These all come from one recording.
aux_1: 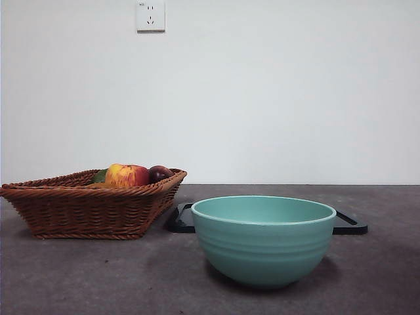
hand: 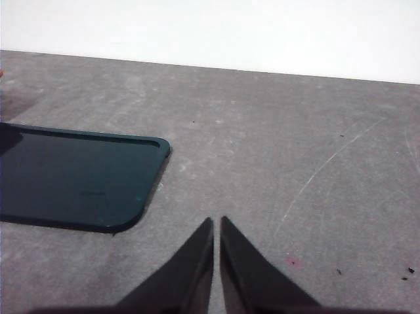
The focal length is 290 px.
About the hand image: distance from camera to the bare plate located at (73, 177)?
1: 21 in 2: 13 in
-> 2
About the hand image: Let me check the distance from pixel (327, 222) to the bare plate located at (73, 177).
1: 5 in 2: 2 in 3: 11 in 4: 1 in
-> 3
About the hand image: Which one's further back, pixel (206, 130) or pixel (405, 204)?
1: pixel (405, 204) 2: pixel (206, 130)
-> 2
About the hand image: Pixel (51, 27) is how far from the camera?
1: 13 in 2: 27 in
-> 2
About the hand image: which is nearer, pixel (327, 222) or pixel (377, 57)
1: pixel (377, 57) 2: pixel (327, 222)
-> 2
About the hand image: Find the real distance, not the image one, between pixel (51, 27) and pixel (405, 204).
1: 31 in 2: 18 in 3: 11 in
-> 1
